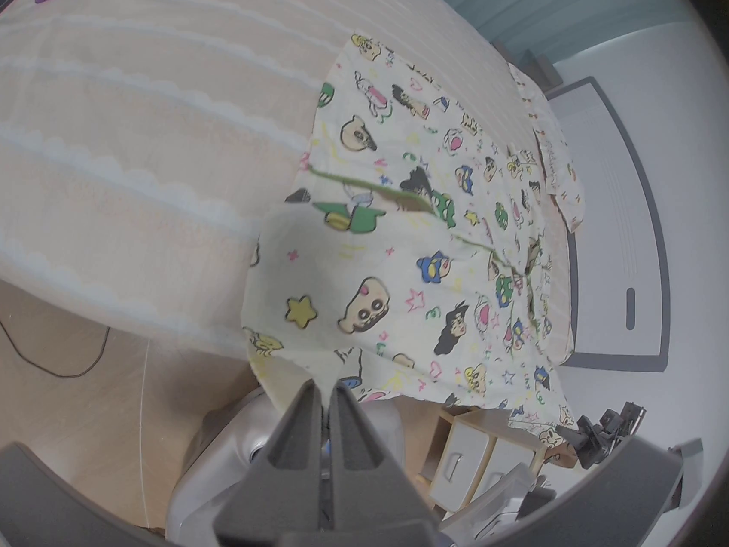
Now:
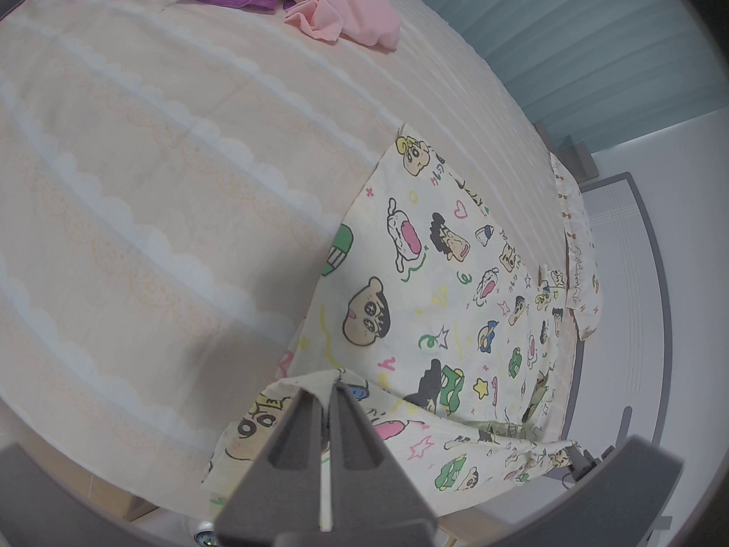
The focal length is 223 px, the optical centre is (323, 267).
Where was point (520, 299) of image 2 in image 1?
[489, 159]
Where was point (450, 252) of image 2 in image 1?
[412, 108]
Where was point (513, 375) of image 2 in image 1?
[503, 227]
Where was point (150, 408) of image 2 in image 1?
[204, 203]
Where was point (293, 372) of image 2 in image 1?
[313, 165]
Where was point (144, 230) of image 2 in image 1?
[189, 93]
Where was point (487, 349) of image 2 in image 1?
[469, 191]
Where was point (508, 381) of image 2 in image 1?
[499, 230]
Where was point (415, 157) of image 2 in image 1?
[369, 49]
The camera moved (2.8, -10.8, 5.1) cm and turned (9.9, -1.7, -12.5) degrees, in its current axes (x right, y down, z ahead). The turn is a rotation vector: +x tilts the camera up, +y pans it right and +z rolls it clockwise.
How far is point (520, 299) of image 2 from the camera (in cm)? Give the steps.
In image 1: (489, 159)
Lens distortion: too large to triangulate
Depth: about 25.9 cm
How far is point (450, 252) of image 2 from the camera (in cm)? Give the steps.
In image 1: (412, 108)
Lens distortion: too large to triangulate
Depth: about 19.8 cm
